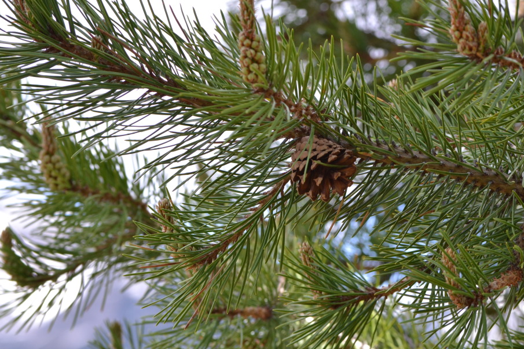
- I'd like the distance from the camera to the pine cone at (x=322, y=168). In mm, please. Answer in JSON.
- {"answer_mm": 438}
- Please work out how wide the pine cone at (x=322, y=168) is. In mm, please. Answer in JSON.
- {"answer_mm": 38}
